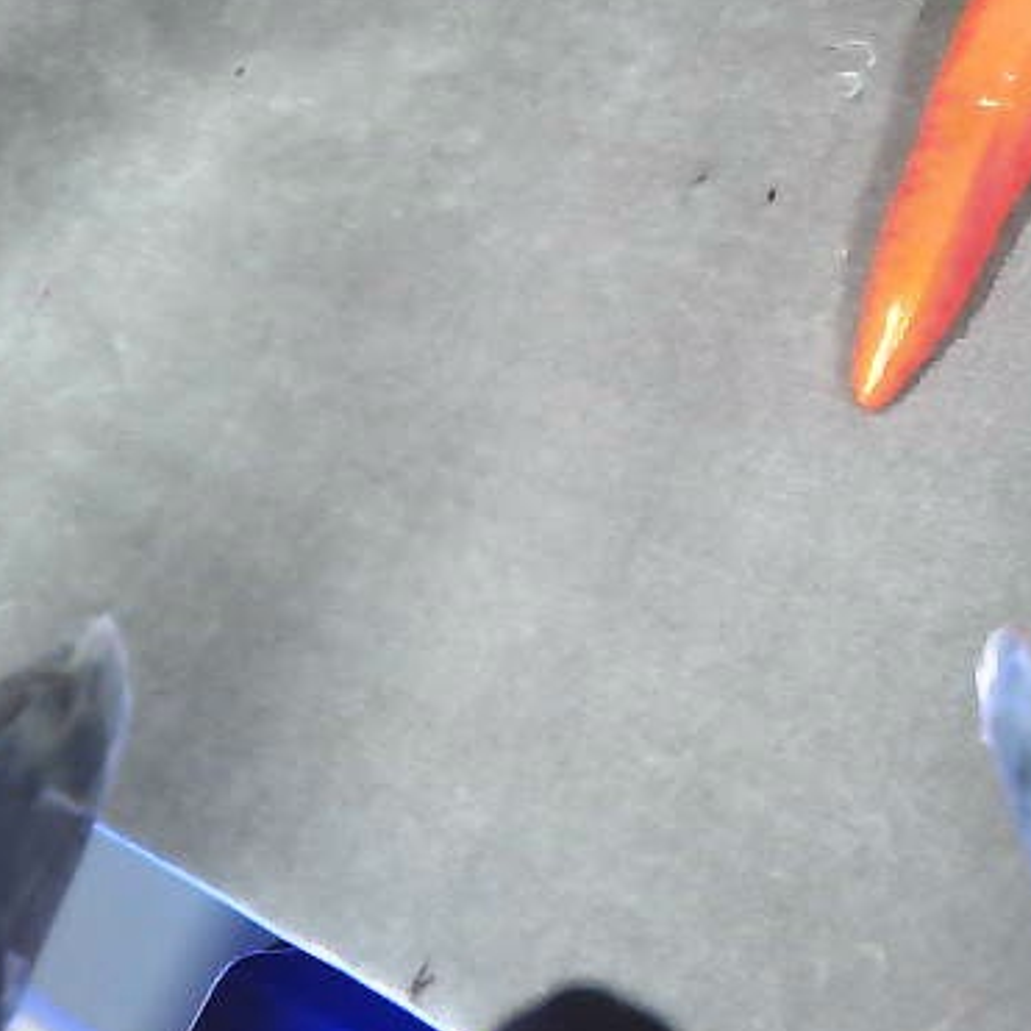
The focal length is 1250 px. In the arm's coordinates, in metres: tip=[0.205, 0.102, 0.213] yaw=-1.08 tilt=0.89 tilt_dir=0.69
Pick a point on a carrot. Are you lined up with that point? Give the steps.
Carrot: at (985, 165)
Going straight down, the gripper lands at: (750, 911)
Offset right in the image ≈ 0.080 m
Offset up in the image ≈ 0.185 m
Image right, in the arm's axes = (cos(yaw), sin(yaw)) = (cos(-1.08), sin(-1.08)) = (0.471, -0.882)
Image up, in the arm's axes = (-sin(yaw), cos(yaw)) = (0.882, 0.471)
Move = offset right · image right + offset up · image up = 0.080 · (0.471, -0.882) + 0.185 · (0.882, 0.471) = (0.201, 0.017) m
Target = tip + move = (0.205, 0.102) + (0.201, 0.017) = (0.406, 0.119) m
Distance to move = √(0.201² + 0.017²) = 0.202 m
Lined up (within 0.02 m)? 0.202 ≥ 0.02, so no
